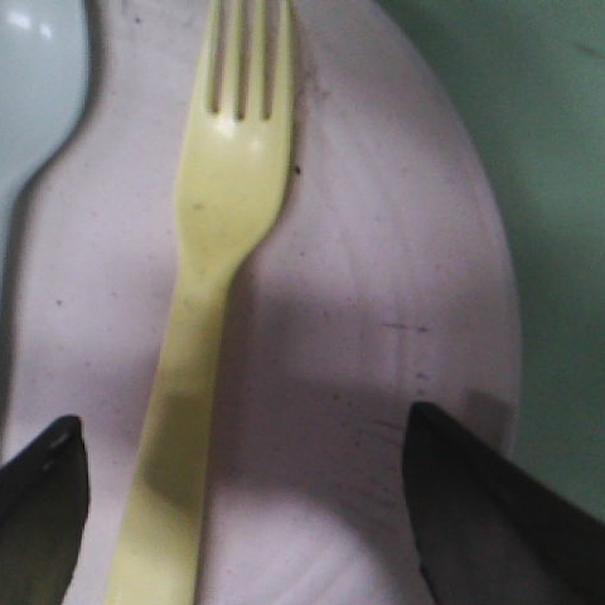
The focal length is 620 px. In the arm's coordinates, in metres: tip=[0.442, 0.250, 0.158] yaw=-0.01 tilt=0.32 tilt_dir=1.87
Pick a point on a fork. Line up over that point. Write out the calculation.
Fork: pixel (236, 154)
Going straight down, the gripper lands at: (269, 414)
Error right in the image ≈ -0.006 m
Error up in the image ≈ 0.060 m
Image right, in the arm's axes = (cos(yaw), sin(yaw)) = (cos(-0.01), sin(-0.01)) = (1.000, -0.010)
Image up, in the arm's axes = (-sin(yaw), cos(yaw)) = (0.010, 1.000)
Move = error right * image right + error up * image up = -0.006 * (1.000, -0.010) + 0.060 * (0.010, 1.000) = (-0.005, 0.060) m
Goal = tip + move = (0.442, 0.250) + (-0.005, 0.060) = (0.437, 0.310) m
Length of the move = sqrt((-0.005)^2 + 0.060^2) = 0.060 m
Lined up before the move (within 0.02 m)? 0.060 >= 0.02, so no
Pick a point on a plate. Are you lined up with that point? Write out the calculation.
Plate: pixel (373, 303)
Going straight down, the gripper lands at: (269, 414)
Error right in the image ≈ 0.025 m
Error up in the image ≈ 0.026 m
Image right, in the arm's axes = (cos(yaw), sin(yaw)) = (cos(-0.01), sin(-0.01)) = (1.000, -0.010)
Image up, in the arm's axes = (-sin(yaw), cos(yaw)) = (0.010, 1.000)
Move = error right * image right + error up * image up = 0.025 * (1.000, -0.010) + 0.026 * (0.010, 1.000) = (0.025, 0.026) m
Goal = tip + move = (0.442, 0.250) + (0.025, 0.026) = (0.467, 0.276) m
Length of the move = sqrt(0.025^2 + 0.026^2) = 0.036 m
Lined up (within 0.02 m)? 0.036 >= 0.02, so no
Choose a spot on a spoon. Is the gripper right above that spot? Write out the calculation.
Spoon: pixel (14, 72)
Going straight down, the gripper lands at: (269, 414)
Error right in the image ≈ -0.052 m
Error up in the image ≈ 0.078 m
Image right, in the arm's axes = (cos(yaw), sin(yaw)) = (cos(-0.01), sin(-0.01)) = (1.000, -0.010)
Image up, in the arm's axes = (-sin(yaw), cos(yaw)) = (0.010, 1.000)
Move = error right * image right + error up * image up = -0.052 * (1.000, -0.010) + 0.078 * (0.010, 1.000) = (-0.051, 0.079) m
Goal = tip + move = (0.442, 0.250) + (-0.051, 0.079) = (0.391, 0.329) m
Length of the move = sqrt((-0.051)^2 + 0.079^2) = 0.094 m
Lined up (within 0.02 m)? 0.094 >= 0.02, so no
